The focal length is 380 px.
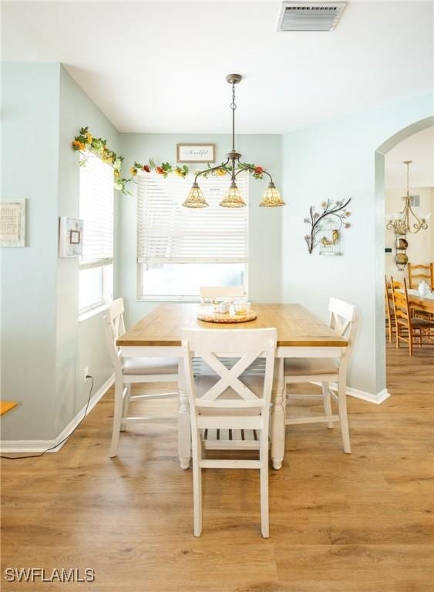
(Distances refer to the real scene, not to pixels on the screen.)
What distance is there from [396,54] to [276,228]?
1936 millimetres

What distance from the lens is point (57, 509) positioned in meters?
1.92

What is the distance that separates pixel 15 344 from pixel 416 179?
6.64 m

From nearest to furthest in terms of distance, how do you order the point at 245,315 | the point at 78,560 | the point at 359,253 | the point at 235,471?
the point at 78,560 < the point at 235,471 < the point at 245,315 < the point at 359,253

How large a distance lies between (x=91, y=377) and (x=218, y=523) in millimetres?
1795

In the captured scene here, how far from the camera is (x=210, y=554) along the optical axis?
1.63 m

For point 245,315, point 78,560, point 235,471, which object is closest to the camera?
point 78,560

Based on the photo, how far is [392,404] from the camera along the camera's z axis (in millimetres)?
3320

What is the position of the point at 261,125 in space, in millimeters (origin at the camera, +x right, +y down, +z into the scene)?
(444, -1694, 3750)

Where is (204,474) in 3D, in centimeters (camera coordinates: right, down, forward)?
(-7, 105, 223)

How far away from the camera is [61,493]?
80.6 inches

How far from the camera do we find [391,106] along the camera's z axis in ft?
10.5

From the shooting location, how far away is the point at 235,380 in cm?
175

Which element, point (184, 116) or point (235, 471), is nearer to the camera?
point (235, 471)

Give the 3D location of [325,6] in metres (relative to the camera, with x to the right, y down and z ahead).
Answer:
(0.56, -1.50, 1.96)

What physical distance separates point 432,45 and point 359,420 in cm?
263

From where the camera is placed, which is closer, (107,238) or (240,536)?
(240,536)

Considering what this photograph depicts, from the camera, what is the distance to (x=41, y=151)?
2.47 meters

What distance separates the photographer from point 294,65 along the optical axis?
8.37ft

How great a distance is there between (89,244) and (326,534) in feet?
8.93

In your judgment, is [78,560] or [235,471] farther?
[235,471]

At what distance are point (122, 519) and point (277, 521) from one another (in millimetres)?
754

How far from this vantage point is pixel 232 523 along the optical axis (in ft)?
5.96
